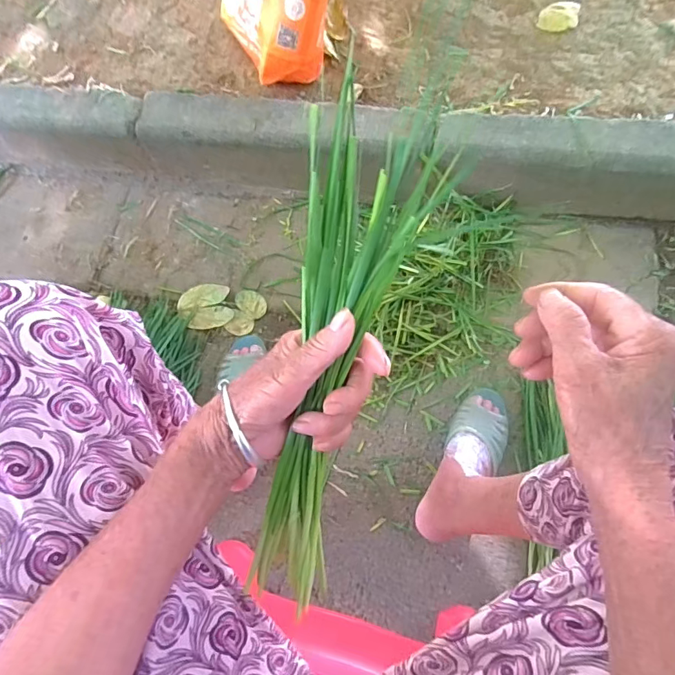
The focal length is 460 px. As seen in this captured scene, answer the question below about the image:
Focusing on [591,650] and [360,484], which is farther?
[360,484]

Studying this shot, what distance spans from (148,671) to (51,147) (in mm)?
901

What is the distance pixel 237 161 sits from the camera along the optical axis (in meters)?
0.831

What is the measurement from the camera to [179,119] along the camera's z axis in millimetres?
772

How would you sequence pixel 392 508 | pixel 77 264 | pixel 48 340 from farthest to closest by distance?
pixel 77 264
pixel 392 508
pixel 48 340

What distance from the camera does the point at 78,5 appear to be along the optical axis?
0.902m

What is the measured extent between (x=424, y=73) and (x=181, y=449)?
0.812m

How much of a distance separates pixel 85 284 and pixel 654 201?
100.2 cm

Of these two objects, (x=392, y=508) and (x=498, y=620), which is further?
(x=392, y=508)

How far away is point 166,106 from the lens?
0.782m

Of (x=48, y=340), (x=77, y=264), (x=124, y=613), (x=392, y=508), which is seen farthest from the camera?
(x=77, y=264)

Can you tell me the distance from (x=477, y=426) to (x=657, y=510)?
0.459 metres

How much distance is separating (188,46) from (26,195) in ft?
1.383

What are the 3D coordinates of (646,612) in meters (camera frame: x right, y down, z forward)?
(0.149, 0.132, 0.221)

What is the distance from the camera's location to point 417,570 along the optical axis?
0.652 meters

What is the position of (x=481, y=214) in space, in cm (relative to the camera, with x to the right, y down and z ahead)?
(26.1, -22.2, 82.9)

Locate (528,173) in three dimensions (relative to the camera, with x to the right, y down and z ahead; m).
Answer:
(0.316, -0.272, 0.759)

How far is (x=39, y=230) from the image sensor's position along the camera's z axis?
857 millimetres

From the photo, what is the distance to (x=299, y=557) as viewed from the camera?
0.322 m

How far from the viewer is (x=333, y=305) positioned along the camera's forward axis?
298 mm

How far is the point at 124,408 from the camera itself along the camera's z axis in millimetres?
314

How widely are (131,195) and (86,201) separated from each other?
0.087 meters

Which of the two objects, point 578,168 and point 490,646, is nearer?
point 490,646
